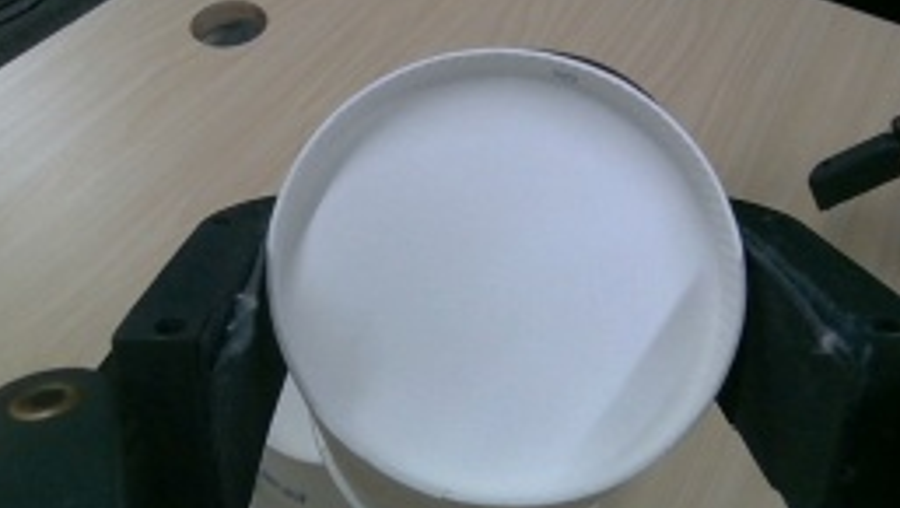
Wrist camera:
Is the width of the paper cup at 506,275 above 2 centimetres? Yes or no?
yes
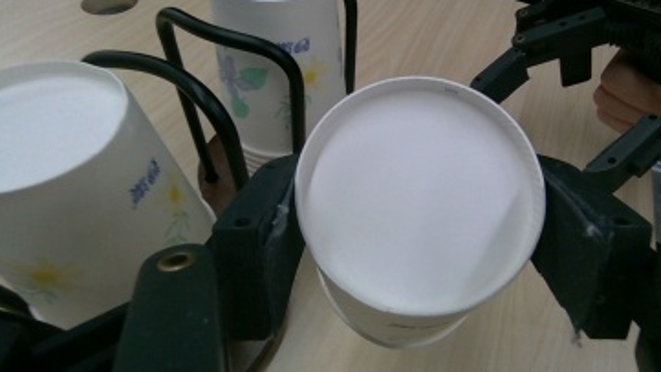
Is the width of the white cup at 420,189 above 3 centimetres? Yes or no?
yes
